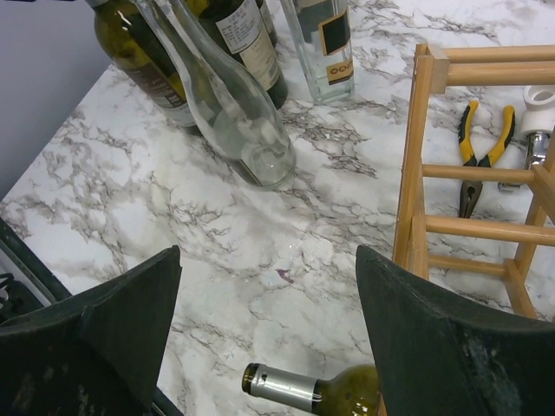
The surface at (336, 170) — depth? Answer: 17.9 inches
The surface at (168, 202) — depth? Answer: 20.1 inches
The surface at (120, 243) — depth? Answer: 20.1 inches
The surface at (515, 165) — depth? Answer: 15.5 inches
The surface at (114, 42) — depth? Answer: 14.2 inches
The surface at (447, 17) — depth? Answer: 18.9 inches
